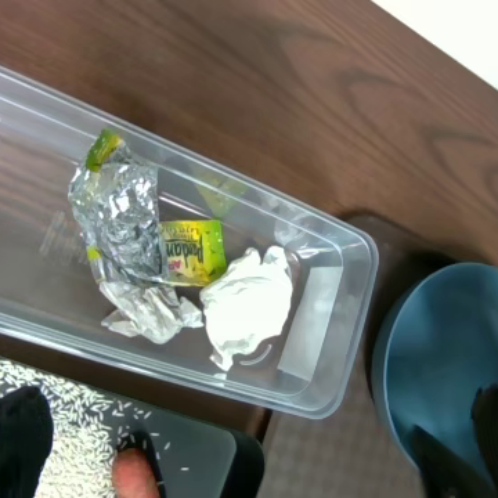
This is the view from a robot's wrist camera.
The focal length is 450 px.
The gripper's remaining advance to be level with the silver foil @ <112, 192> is 190 millimeters.
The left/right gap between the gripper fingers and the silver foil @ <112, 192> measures 89 millimeters left.
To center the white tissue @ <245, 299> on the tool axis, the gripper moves 11 millimeters left and 117 millimeters down.
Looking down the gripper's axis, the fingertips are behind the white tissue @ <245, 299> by 228 millimeters.
